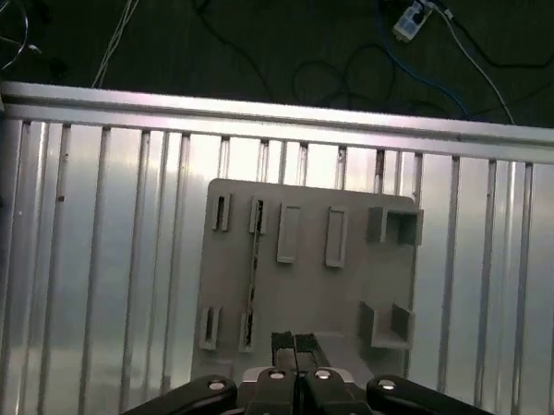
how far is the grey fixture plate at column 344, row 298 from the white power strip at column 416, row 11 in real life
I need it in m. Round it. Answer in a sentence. The grey fixture plate at column 344, row 298 lies at a distance from the white power strip at column 416, row 11 of about 1.22m.
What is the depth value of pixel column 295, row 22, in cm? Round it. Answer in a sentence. Along the camera's viewing axis, pixel column 295, row 22 is 123cm out.
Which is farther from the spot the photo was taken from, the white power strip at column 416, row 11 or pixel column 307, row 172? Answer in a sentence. Of the white power strip at column 416, row 11 and pixel column 307, row 172, the more remote from the camera is the white power strip at column 416, row 11.
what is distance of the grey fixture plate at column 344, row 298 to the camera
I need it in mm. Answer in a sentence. The camera sees the grey fixture plate at column 344, row 298 at a depth of 362mm.
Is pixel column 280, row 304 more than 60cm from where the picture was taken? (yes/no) no
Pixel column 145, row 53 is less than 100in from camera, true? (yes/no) yes
